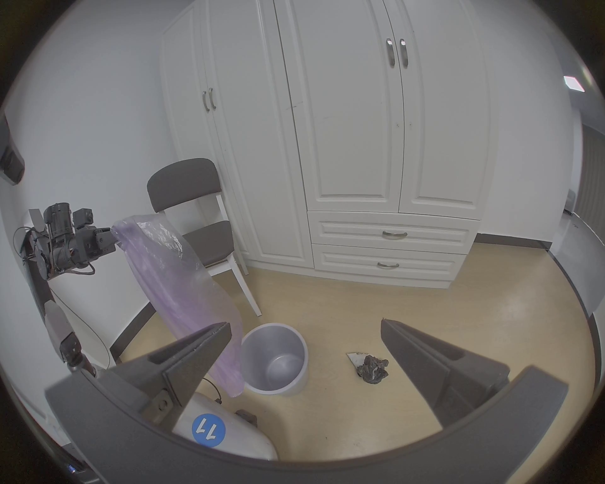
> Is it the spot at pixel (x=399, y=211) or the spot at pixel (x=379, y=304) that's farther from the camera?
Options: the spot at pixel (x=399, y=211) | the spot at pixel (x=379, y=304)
the spot at pixel (x=379, y=304)
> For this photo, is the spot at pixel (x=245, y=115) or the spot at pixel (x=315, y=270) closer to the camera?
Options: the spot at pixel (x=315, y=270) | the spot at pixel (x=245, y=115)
the spot at pixel (x=245, y=115)
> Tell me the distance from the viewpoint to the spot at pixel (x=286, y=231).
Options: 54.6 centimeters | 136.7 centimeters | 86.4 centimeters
86.4 centimeters
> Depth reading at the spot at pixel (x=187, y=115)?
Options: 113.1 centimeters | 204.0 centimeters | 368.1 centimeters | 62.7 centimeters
62.7 centimeters
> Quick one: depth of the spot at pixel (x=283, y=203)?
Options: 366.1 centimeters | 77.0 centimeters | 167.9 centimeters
77.0 centimeters
